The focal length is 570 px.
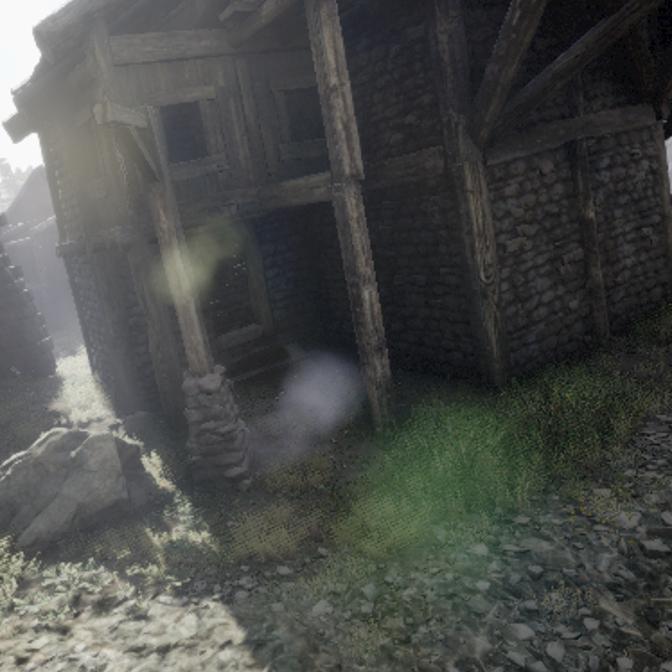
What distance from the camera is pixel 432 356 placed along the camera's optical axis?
11.3m

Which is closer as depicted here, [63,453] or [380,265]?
[63,453]

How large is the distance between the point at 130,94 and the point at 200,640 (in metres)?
7.86

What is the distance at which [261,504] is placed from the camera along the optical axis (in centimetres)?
745

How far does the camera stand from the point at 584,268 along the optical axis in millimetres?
11229

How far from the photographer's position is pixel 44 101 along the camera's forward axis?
9829 millimetres

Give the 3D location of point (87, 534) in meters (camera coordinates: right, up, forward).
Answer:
(-3.14, -2.50, 6.87)

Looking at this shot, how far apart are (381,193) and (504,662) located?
8.17 metres

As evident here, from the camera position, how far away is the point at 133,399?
37.2ft

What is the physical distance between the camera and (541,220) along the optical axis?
34.4ft

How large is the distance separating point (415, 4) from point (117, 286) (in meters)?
7.22

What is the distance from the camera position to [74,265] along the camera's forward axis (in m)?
12.7

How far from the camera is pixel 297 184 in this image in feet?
29.9

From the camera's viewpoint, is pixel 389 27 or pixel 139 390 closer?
pixel 389 27

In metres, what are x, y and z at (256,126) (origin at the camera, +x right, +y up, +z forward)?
(-1.46, 3.72, 10.04)

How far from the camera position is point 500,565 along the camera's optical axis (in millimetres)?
5893

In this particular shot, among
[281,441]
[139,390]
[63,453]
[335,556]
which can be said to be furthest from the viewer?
[139,390]

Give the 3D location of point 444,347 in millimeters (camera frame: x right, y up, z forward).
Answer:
(1891, -206, 10974)

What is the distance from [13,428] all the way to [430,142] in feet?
31.9

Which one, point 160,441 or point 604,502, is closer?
point 604,502

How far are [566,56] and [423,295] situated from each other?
430cm

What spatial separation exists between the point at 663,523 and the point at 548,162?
6.36 meters

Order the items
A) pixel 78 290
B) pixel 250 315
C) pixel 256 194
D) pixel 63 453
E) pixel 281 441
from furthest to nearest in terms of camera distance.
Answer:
pixel 250 315, pixel 78 290, pixel 256 194, pixel 281 441, pixel 63 453
